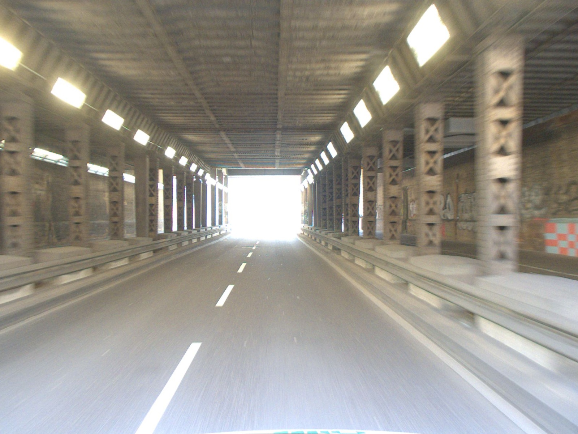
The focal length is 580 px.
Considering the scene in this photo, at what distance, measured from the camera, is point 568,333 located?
4.94 m

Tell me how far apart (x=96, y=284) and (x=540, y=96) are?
31.4 ft

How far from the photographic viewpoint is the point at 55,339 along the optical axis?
7523 millimetres

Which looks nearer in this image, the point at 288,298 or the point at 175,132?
the point at 288,298

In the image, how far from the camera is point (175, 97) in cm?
1631

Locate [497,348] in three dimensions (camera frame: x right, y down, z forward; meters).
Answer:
(2.16, 1.30, 6.05)

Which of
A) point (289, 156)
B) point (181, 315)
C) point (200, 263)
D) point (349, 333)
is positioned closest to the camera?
point (349, 333)

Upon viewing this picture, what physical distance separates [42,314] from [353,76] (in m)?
8.72

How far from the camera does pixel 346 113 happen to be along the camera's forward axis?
19185 millimetres

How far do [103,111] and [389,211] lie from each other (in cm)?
784

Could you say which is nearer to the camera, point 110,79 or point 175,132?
point 110,79

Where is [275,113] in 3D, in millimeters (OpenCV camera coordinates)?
(-440, -3245, 19142)

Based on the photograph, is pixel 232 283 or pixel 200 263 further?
pixel 200 263

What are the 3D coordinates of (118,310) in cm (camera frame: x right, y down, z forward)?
(-285, 148, 976)

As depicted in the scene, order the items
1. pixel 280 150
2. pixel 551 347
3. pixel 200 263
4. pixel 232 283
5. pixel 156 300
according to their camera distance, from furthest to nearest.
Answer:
1. pixel 280 150
2. pixel 200 263
3. pixel 232 283
4. pixel 156 300
5. pixel 551 347

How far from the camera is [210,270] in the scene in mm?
16637

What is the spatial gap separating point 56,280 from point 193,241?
19.2m

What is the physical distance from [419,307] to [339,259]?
9.69 meters

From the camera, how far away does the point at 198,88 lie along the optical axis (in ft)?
49.5

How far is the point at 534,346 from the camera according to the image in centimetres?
558

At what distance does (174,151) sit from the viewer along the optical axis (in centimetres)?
2552

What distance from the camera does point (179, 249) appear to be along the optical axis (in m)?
25.3

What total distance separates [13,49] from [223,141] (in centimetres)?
1655
